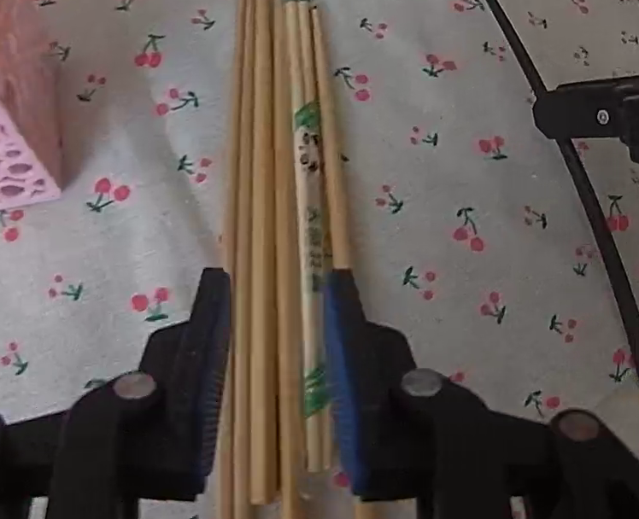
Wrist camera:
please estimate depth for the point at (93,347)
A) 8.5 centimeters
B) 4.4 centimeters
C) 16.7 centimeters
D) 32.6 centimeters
C)
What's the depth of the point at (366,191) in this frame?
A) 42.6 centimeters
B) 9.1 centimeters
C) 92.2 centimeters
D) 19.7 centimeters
D)
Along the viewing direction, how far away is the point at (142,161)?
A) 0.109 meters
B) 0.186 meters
B)
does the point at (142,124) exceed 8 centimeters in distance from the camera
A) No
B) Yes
B)
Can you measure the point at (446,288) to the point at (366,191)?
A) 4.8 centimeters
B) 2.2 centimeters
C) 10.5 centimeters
A)
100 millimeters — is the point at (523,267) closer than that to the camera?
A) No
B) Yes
A)
